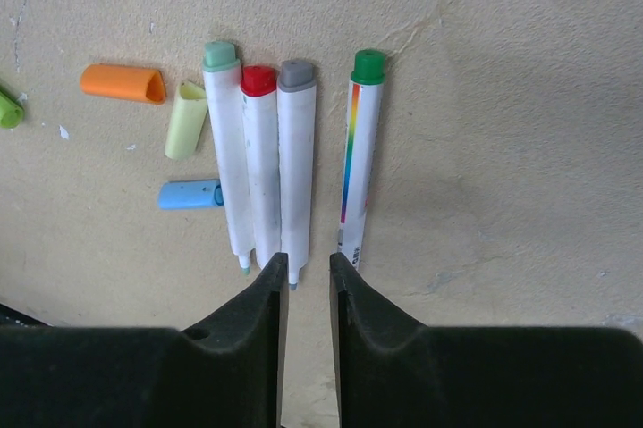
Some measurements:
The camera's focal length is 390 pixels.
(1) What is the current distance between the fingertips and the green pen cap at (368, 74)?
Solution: Something like 7.1 centimeters.
